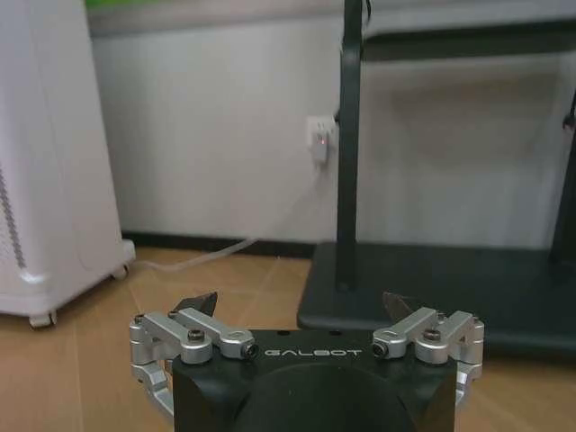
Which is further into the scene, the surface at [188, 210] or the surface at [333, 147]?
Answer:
The surface at [188, 210]
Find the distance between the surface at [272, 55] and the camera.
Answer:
972 millimetres
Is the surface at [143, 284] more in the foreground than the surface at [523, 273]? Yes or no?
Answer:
No
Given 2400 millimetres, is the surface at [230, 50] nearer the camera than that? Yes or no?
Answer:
Yes
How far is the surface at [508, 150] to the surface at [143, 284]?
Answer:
1045 millimetres
